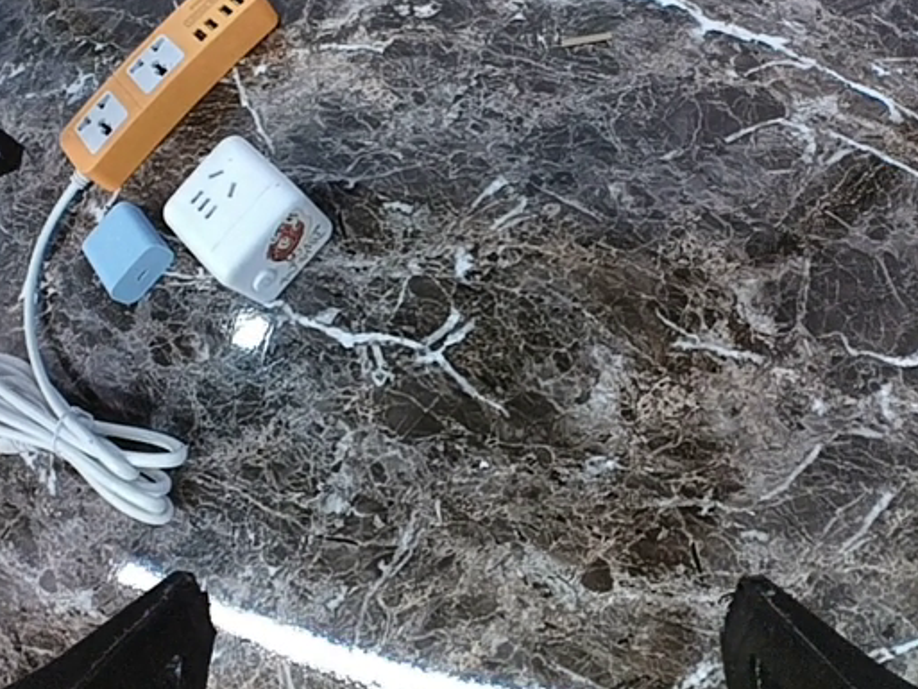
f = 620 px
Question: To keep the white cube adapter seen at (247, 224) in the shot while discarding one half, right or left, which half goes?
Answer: Right.

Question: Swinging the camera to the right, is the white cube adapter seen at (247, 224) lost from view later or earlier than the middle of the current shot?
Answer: Earlier.

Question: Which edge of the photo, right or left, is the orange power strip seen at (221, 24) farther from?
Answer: Right.

